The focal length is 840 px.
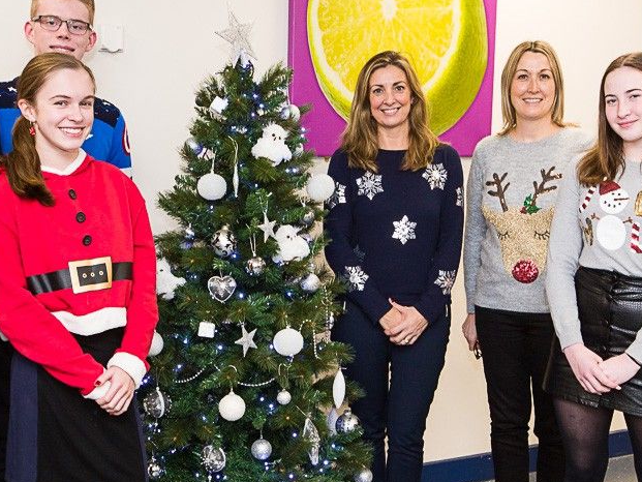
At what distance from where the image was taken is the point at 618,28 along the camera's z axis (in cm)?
406

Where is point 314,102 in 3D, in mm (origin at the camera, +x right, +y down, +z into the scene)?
(-25, -534, 3256)

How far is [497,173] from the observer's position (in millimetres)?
2881

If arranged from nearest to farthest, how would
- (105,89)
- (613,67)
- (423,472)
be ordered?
(613,67), (105,89), (423,472)

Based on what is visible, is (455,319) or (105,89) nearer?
(105,89)

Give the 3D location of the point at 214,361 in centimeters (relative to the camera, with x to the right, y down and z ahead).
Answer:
(-31, 36, 245)

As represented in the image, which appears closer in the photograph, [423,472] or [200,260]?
[200,260]

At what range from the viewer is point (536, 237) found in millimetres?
2806

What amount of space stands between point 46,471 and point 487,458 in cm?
240

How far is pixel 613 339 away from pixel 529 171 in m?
0.73

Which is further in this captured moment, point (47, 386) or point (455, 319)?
point (455, 319)

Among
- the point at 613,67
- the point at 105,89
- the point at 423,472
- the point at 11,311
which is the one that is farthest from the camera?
the point at 423,472

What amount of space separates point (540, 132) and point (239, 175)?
3.51 feet

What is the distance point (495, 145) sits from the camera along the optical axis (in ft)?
9.63

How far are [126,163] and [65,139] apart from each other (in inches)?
20.2

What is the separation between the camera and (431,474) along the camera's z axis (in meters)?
3.66

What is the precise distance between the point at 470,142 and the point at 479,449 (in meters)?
1.36

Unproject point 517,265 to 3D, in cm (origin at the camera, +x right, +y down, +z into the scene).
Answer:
(64, 8, 280)

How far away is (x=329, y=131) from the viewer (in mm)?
3305

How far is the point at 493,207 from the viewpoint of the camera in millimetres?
2869

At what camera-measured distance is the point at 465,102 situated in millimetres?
3590

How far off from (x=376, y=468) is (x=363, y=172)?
0.98m

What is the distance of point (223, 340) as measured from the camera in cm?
250
